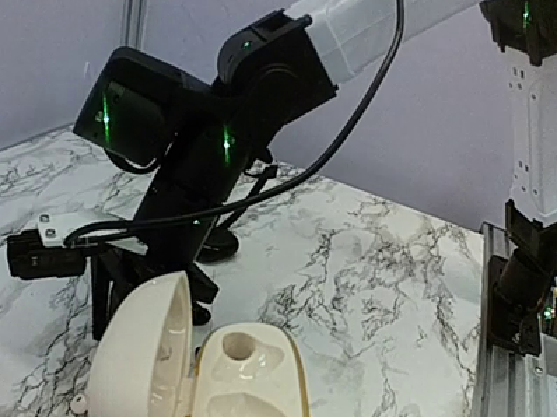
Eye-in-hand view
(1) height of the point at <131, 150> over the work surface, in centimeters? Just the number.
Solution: 17.8
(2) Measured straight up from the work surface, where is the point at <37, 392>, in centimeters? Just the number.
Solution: 0.0
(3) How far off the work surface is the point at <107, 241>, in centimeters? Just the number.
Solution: 11.9
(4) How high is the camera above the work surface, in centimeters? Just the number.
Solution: 30.6
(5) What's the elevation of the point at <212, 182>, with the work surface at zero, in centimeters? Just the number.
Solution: 15.8
